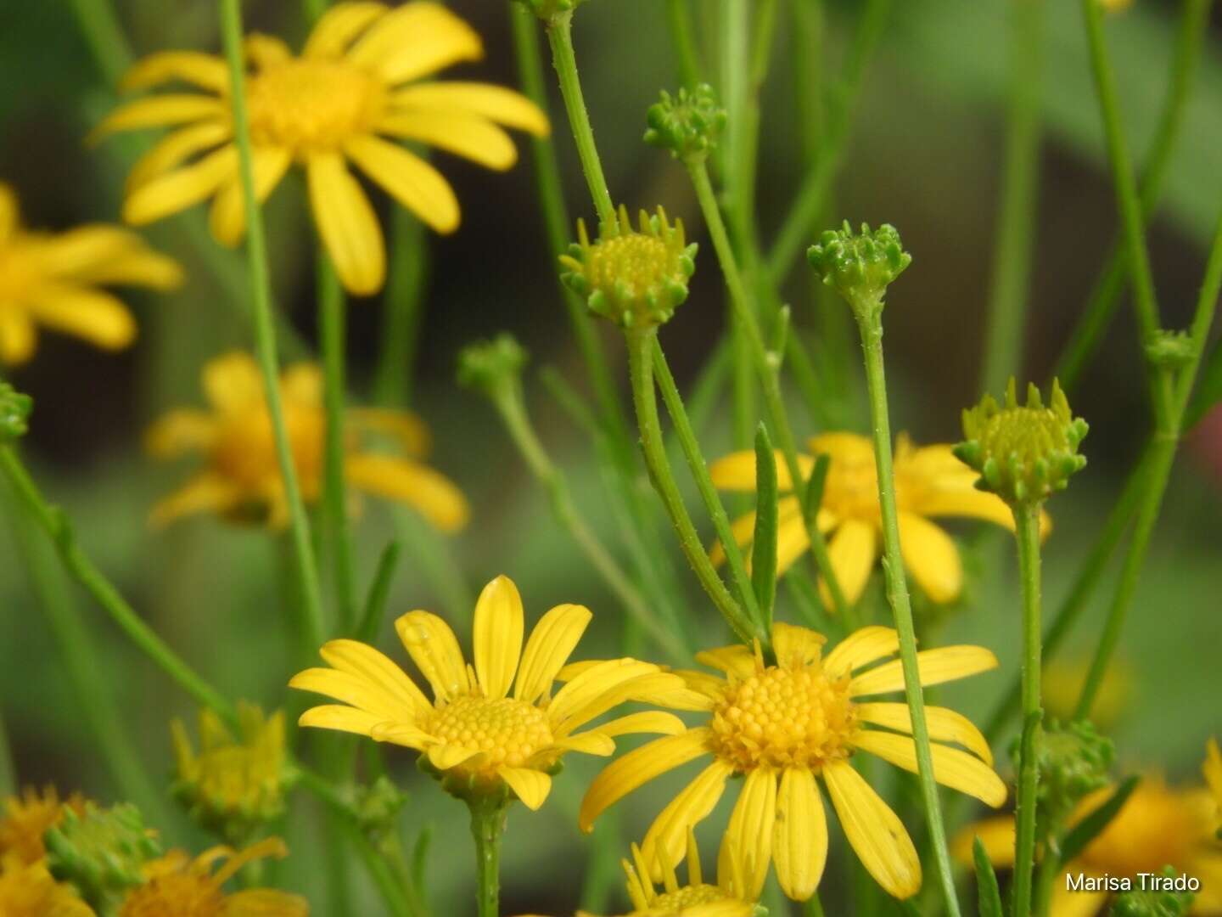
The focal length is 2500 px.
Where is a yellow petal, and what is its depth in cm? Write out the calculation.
Location: (474, 103)
Opposite edges: (392, 93), (546, 115)
Apparent span = sqrt((546 - 392)**2 + (115 - 93)**2) = 156 px
Physical span ~ 1.2 cm
Depth = focal length * physical span / apparent span = 2500 * 1.2 / 156 = 19.2 cm
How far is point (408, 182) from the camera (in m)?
0.185
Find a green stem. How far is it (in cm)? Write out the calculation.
Location: (336, 441)
Opposite edges: (325, 253), (344, 631)
Apparent span = sqrt((344 - 325)**2 + (631 - 253)**2) = 378 px
Physical span ~ 2.7 cm
Depth = focal length * physical span / apparent span = 2500 * 2.7 / 378 = 17.9 cm
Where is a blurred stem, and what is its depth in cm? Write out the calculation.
Location: (764, 377)
Opposite edges: (694, 160), (844, 619)
Apparent span = sqrt((844 - 694)**2 + (619 - 160)**2) = 483 px
Physical span ~ 3.0 cm
Depth = focal length * physical span / apparent span = 2500 * 3.0 / 483 = 15.5 cm
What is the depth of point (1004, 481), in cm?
14.2
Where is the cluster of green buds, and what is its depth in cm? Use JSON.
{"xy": [232, 773], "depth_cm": 16.5}
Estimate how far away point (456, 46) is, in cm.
19.9
